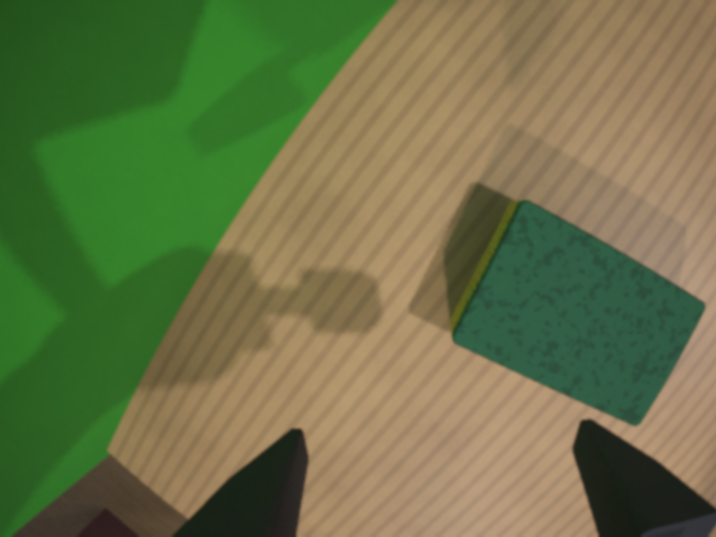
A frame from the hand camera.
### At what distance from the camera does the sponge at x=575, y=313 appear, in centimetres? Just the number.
17.9

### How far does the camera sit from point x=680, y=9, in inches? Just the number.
6.9

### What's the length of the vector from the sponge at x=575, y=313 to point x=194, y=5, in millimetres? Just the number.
177

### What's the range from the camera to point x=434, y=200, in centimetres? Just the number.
21.2

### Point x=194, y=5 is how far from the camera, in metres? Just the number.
0.096

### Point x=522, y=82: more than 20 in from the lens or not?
no

